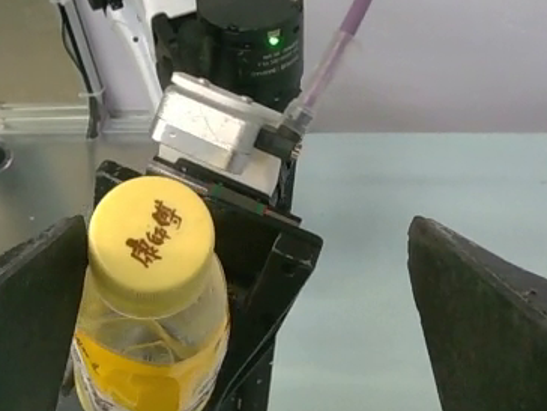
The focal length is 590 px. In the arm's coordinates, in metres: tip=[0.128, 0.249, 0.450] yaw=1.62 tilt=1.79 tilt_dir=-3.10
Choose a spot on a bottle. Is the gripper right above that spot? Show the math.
Bottle: at (149, 345)
Going straight down, the gripper lands: below the picture
Offset right in the picture: about -0.030 m
Offset up in the picture: about -0.012 m, ignoring height (the point only appears above the landing spot because of the viewpoint)
Picture right, in the arm's axes = (cos(yaw), sin(yaw)) = (cos(1.62), sin(1.62)) = (-0.049, 0.999)
Picture up, in the arm's axes = (-sin(yaw), cos(yaw)) = (-0.999, -0.049)
Move = offset right * picture right + offset up * picture up = -0.030 * (-0.049, 0.999) + (-0.012) * (-0.999, -0.049) = (0.013, -0.029) m
Target = tip + move = (0.128, 0.249) + (0.013, -0.029) = (0.141, 0.220) m
Length of the move = sqrt(0.013^2 + (-0.029)^2) = 0.032 m
Lined up (within 0.02 m)? 0.032 >= 0.02, so no
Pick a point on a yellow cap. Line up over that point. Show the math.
Yellow cap: at (152, 228)
Going straight down, the gripper lands: below the picture
Offset right in the picture: about -0.021 m
Offset up in the picture: about -0.007 m, ignoring height (the point only appears above the landing spot because of the viewpoint)
Picture right, in the arm's axes = (cos(yaw), sin(yaw)) = (cos(1.62), sin(1.62)) = (-0.049, 0.999)
Picture up, in the arm's axes = (-sin(yaw), cos(yaw)) = (-0.999, -0.049)
Move = offset right * picture right + offset up * picture up = -0.021 * (-0.049, 0.999) + (-0.007) * (-0.999, -0.049) = (0.008, -0.021) m
Target = tip + move = (0.128, 0.249) + (0.008, -0.021) = (0.136, 0.228) m
Length of the move = sqrt(0.008^2 + (-0.021)^2) = 0.022 m
Lined up already (within 0.02 m)? 0.022 >= 0.02, so no
